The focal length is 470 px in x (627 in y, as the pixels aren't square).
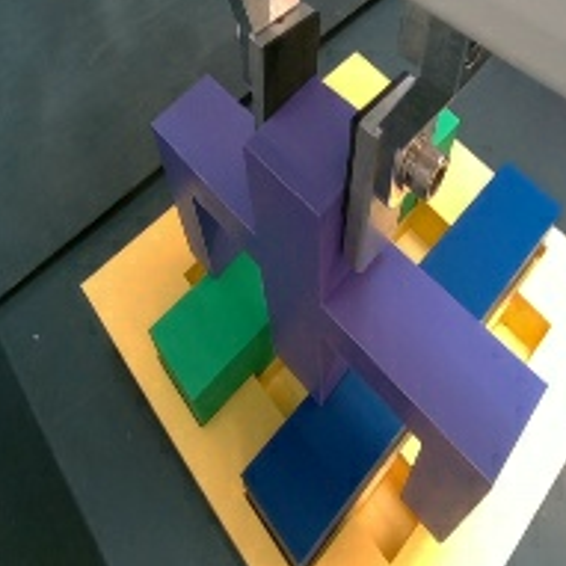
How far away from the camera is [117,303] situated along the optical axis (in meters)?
0.26

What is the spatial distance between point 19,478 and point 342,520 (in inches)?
6.63

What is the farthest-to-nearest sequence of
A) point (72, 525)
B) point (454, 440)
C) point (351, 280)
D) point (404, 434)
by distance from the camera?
point (72, 525) > point (404, 434) > point (351, 280) > point (454, 440)

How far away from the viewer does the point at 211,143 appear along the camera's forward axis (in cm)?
18.2

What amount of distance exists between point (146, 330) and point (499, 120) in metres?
0.32

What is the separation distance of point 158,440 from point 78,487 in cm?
4.9

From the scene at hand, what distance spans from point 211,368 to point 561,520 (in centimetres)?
21.1

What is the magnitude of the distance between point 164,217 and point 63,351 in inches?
3.96

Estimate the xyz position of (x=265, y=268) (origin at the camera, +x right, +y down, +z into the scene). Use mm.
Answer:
(-6, -4, 168)

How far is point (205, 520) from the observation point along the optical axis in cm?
26.4

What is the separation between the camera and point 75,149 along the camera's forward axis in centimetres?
33.5

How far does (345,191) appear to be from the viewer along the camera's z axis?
0.409ft

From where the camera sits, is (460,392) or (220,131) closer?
(460,392)

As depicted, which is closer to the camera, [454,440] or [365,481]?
[454,440]

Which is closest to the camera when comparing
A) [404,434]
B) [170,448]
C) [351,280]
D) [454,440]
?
[454,440]

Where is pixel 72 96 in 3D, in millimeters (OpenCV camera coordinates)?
(-149, -99, 331)

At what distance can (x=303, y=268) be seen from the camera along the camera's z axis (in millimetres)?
142

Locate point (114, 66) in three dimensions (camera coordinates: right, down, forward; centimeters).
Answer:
(-12.3, -11.9, 34.2)

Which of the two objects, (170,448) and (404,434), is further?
(170,448)

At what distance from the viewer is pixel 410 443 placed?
0.23 m

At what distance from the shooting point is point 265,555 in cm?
20.7

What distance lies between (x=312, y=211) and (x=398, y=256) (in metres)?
0.04

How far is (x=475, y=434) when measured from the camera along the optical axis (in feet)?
0.42
